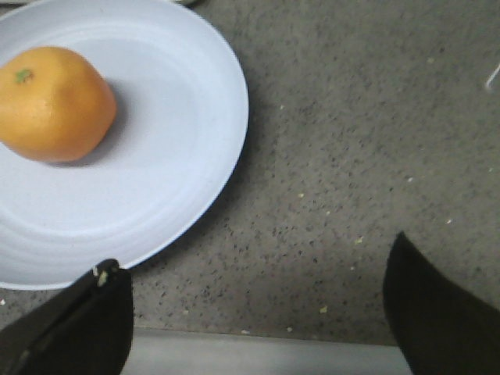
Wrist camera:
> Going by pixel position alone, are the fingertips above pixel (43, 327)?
yes
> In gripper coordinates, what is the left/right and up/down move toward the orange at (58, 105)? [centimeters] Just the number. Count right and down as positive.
-11.1, -3.3
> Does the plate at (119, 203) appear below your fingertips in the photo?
no
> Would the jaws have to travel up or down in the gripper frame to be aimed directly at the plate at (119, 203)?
down
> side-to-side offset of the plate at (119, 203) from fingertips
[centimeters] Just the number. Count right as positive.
-8.8
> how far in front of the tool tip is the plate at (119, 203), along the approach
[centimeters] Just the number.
13.3
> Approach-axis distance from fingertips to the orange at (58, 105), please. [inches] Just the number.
4.8
